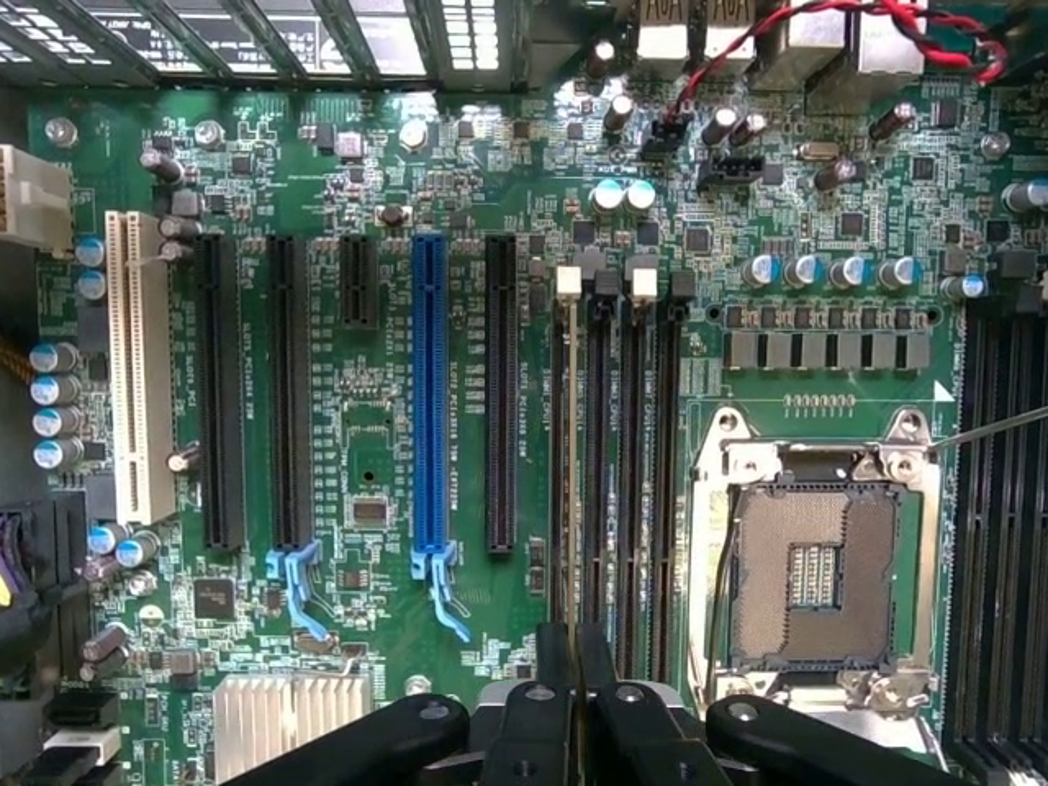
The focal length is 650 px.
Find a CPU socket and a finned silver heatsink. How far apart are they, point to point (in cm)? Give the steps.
CPU socket: pixel (814, 572), depth ≈ 19.8 cm
Finned silver heatsink: pixel (289, 722), depth ≈ 19.3 cm
Difference in the image plane ≈ 16.7 cm
Depth difference = 19.8 - 19.3 = 0.5 cm
Straight-line distance = √(difference in the image plane² + depth difference²) = √(16.7² + 0.5²) = 16.7 cm
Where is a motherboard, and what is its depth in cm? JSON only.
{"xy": [377, 490], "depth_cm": 19.5}
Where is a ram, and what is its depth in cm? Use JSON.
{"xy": [569, 477], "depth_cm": 19.3}
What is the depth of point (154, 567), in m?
0.195
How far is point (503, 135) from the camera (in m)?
0.188
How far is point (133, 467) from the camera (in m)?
0.179
